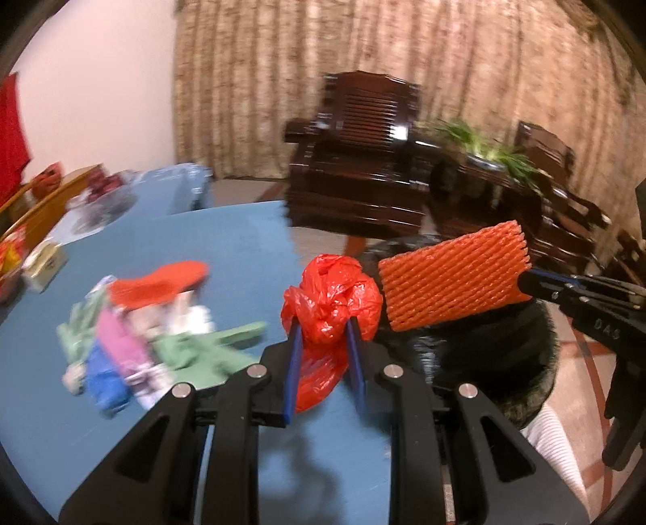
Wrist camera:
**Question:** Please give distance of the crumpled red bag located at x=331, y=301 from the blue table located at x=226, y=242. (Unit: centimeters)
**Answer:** Approx. 35.9cm

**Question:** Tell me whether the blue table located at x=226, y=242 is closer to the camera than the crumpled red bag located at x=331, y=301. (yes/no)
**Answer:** No

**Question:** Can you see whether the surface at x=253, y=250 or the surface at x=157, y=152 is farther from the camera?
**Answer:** The surface at x=157, y=152

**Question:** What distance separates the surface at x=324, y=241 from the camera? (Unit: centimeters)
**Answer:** Approx. 136.3cm

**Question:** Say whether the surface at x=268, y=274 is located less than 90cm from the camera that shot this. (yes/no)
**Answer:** Yes

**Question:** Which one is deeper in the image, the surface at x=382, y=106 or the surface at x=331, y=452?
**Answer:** The surface at x=382, y=106

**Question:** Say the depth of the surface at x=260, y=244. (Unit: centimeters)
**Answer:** Approx. 43.0cm

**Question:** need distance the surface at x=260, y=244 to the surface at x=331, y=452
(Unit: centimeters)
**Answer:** Approx. 34.7cm

